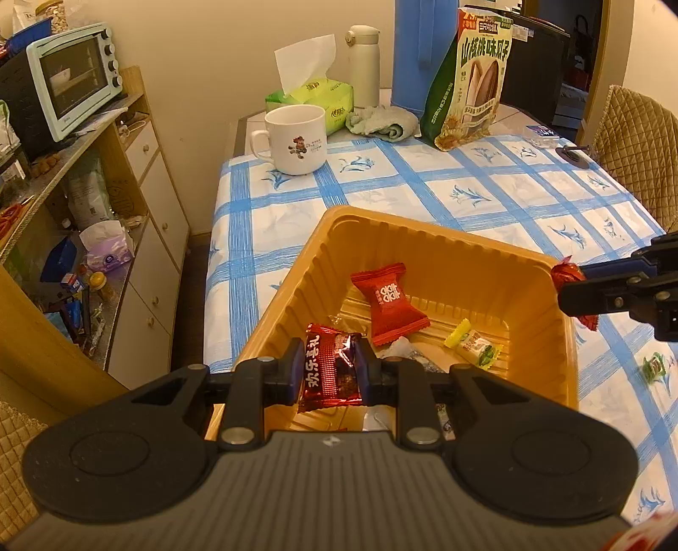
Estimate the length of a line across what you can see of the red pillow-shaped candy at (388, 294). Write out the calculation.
True size ~ 6.0 cm
Endpoints: (379, 268), (402, 336)
Size in pixels = sqrt((402 - 379)**2 + (336 - 268)**2) = 72 px
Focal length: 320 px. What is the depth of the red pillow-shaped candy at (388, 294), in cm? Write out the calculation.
Depth = focal length * true size / size in pixels = 320 * 6.0 / 72 = 26.7 cm
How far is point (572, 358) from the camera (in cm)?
16.0
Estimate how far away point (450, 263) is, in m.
0.25
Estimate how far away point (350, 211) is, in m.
0.26
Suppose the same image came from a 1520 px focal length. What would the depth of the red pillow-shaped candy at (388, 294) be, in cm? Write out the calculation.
Depth = focal length * true size / size in pixels = 1520 * 6.0 / 72 = 126.7 cm
